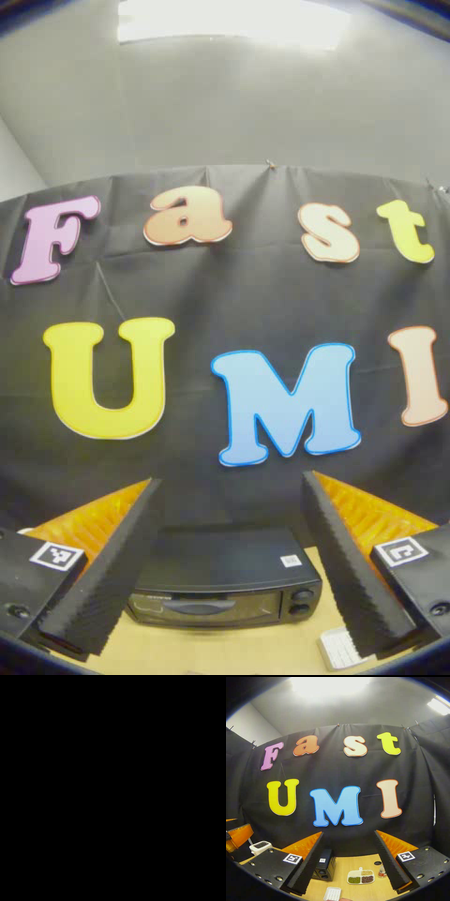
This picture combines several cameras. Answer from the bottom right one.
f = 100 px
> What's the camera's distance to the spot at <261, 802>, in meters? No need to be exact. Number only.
0.71
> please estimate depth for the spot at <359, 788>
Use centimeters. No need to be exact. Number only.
65
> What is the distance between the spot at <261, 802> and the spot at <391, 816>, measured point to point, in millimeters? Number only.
1105
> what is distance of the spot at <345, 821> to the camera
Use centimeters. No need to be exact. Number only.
64
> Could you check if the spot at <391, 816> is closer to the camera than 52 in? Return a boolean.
true
